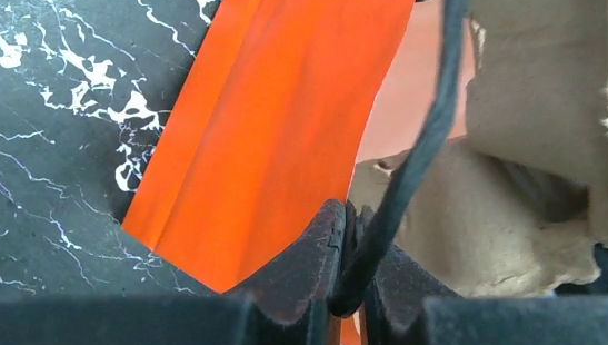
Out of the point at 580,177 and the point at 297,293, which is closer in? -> The point at 297,293
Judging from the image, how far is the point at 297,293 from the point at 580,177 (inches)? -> 3.4 inches
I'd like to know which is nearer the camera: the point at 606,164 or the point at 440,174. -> The point at 606,164
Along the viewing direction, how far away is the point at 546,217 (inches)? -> 5.3 inches
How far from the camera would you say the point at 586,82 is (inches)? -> 4.0 inches
